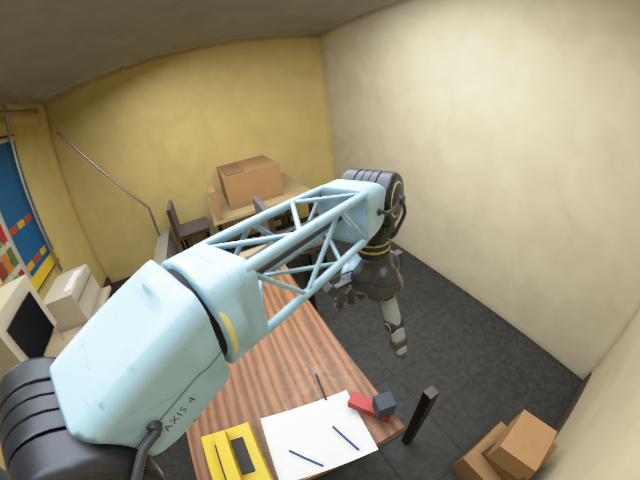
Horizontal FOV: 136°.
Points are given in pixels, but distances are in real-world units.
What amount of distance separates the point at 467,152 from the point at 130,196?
12.104 feet

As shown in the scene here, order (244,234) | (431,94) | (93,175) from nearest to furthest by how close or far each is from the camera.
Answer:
1. (244,234)
2. (431,94)
3. (93,175)

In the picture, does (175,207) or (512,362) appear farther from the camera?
(175,207)

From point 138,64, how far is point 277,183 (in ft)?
7.541

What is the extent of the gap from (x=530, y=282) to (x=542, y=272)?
0.148 m

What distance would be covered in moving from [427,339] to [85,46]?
11.813 feet

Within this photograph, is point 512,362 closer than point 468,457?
No

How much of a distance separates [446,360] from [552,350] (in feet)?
3.136

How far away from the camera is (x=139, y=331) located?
0.390 ft

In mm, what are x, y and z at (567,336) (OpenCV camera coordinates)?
(1859, 725, 1316)

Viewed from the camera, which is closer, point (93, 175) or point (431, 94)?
point (431, 94)

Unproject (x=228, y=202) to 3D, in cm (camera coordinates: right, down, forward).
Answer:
(-95.1, -39.0, 266.7)

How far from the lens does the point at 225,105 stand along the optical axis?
113.89 inches

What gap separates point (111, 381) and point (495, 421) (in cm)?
200.3

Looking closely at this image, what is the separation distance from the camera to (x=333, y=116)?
3480 millimetres

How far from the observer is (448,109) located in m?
1.832

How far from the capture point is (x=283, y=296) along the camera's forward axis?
1.416 m

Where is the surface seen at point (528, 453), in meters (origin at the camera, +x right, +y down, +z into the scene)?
(0.842, 0.863, 0.599)

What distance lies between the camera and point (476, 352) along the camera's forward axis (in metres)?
1.713

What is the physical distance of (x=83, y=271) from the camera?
1455 millimetres

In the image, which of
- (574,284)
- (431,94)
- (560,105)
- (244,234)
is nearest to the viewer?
(244,234)

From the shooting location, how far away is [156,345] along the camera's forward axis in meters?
0.115

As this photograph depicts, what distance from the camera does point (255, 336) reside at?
0.183 metres
